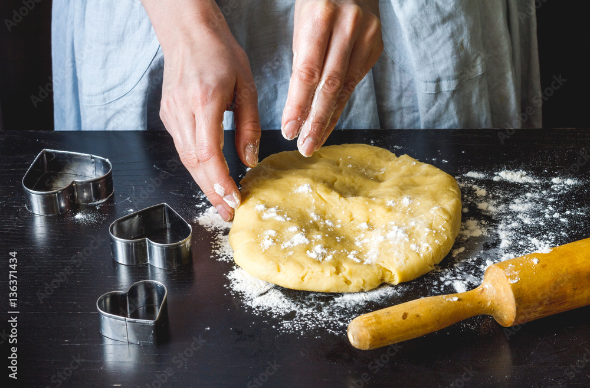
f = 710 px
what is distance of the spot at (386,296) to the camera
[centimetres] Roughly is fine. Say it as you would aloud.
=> forty-nine centimetres
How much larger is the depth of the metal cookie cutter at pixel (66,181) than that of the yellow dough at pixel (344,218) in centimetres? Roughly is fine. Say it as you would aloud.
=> eight centimetres
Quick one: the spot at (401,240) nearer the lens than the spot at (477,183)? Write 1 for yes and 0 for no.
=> 1
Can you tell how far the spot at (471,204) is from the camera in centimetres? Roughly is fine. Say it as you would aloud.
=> fifty-nine centimetres
